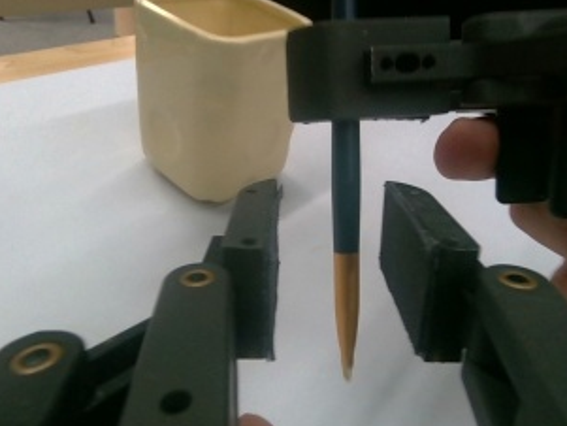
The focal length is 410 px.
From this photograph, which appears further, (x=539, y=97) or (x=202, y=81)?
(x=202, y=81)

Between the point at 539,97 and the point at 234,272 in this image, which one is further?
the point at 539,97

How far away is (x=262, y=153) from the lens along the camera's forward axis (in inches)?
10.30

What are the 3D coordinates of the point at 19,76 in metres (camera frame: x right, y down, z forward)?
(-0.257, -0.133, 0.399)

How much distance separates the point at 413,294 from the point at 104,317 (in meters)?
0.17

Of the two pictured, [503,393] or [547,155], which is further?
[547,155]

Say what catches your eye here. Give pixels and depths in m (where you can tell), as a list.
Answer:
- bench (32, 191): 0.256 m
- pencil (345, 202)
- cup (211, 98): 0.216 m

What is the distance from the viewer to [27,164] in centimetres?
27.3

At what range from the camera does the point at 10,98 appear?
32.8 centimetres

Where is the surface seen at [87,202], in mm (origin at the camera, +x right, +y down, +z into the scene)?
(-122, -6, 256)

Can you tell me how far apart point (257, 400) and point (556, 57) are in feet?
0.55

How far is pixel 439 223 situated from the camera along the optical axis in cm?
8.3

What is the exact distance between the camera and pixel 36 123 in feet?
1.01

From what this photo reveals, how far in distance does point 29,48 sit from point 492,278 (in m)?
2.37

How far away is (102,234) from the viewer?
0.24 m

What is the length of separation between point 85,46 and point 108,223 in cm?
32.6

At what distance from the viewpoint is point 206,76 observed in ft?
0.69

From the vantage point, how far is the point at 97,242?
0.767 feet
